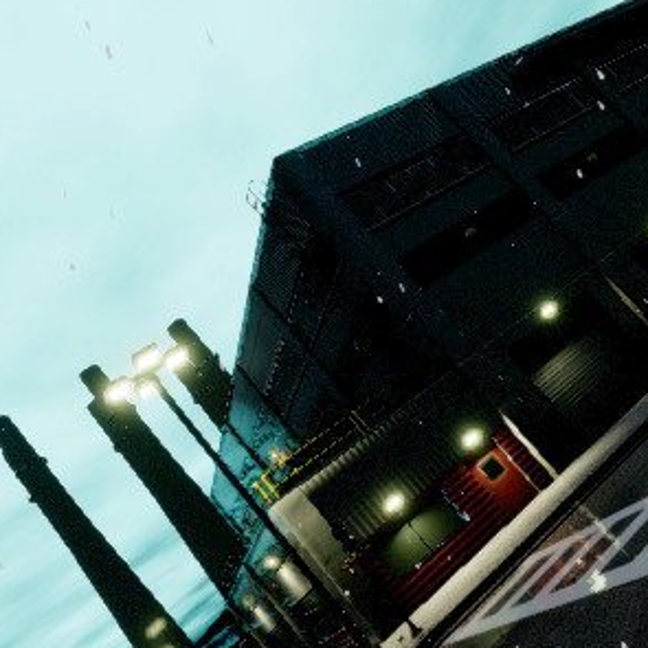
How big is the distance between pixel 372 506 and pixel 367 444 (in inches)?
77.5

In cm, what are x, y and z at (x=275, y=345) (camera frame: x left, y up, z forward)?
(219, -128, 3467)

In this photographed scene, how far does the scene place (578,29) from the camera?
107ft

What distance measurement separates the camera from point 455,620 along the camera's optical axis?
13.7 m

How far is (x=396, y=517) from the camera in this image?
803 inches

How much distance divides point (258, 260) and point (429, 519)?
15106mm

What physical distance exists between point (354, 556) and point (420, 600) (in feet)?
19.3

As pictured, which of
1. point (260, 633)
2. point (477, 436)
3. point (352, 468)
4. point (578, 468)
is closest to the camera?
point (578, 468)

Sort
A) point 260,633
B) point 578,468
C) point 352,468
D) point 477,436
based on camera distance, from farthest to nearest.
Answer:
point 260,633, point 477,436, point 352,468, point 578,468

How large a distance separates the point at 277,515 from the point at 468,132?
17.9 m

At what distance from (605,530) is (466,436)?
11.3 metres

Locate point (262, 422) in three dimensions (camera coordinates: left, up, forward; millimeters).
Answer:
(3478, -6095, 41778)

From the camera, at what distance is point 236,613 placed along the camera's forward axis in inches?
1290

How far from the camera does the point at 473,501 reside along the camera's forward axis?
2106cm

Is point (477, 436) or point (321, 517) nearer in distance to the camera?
point (321, 517)

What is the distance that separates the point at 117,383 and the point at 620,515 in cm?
1356

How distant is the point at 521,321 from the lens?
82.2 feet

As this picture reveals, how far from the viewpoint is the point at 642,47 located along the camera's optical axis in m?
35.7

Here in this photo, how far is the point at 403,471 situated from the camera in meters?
21.2

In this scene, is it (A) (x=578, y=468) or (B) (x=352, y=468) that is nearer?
(A) (x=578, y=468)

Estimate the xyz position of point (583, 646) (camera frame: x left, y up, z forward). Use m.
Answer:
(-2.74, -3.41, 6.82)

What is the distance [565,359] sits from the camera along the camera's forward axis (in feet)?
82.3
